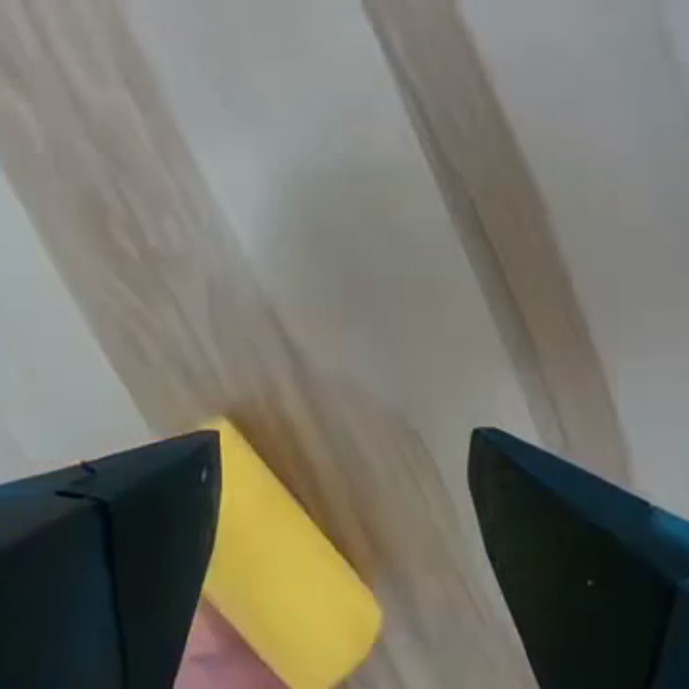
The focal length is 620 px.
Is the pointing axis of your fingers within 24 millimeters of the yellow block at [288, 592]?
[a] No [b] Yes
a

